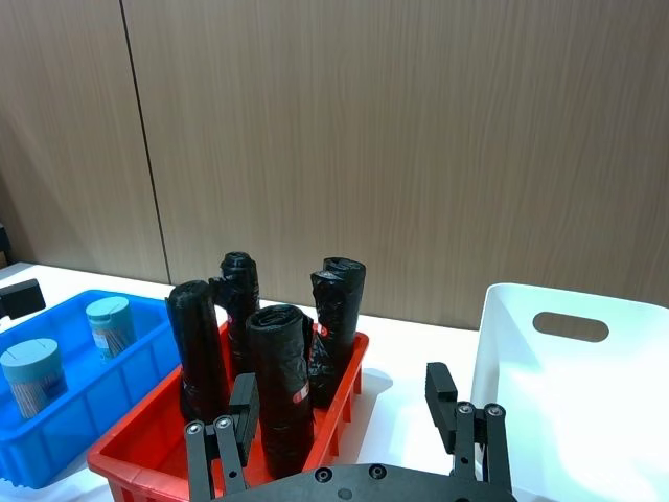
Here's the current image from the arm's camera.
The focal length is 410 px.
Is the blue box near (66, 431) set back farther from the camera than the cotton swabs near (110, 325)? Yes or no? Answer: No.
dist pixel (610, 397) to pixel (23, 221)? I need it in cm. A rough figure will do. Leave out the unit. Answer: 102
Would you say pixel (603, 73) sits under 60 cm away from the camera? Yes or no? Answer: Yes.
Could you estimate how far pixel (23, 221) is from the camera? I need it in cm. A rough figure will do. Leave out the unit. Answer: 81
